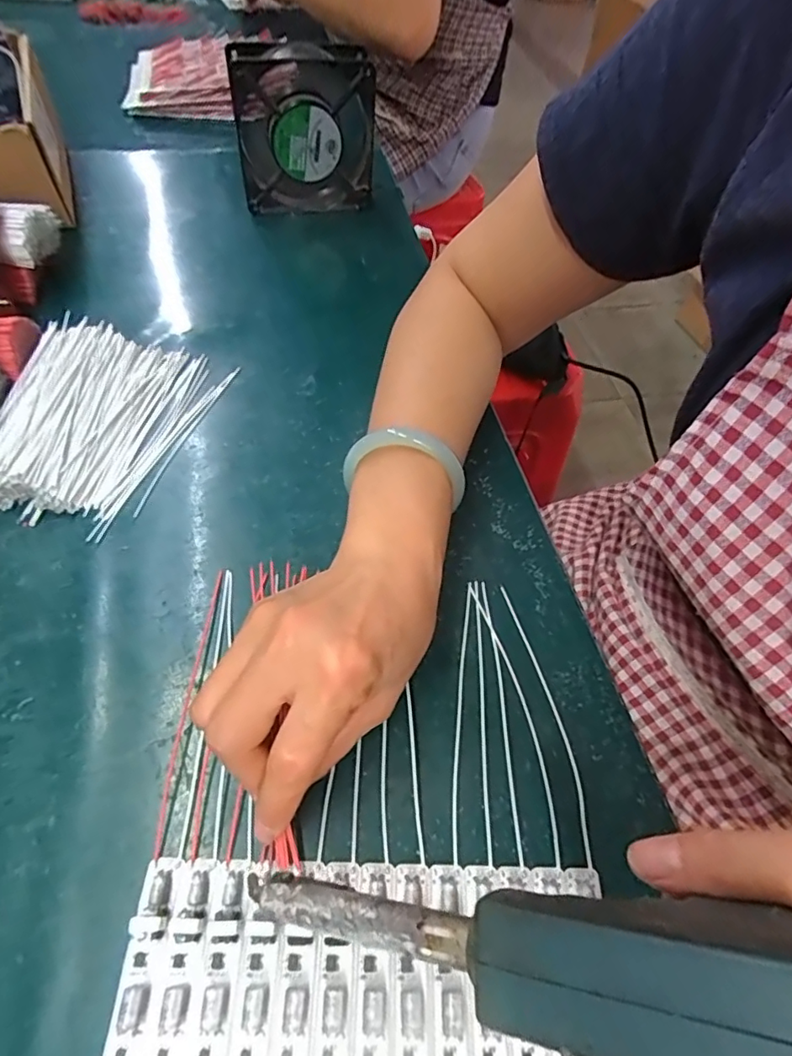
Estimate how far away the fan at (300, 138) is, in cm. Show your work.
Edges: (300, 41), (300, 213)
True span ≈ 15.5 cm
Span in the image = 213 - 41 = 172 px
Focal length ≈ 540 px
Depth = focal length × true span / span in the image = 540 × 15.5 / 172 = 48.7 cm
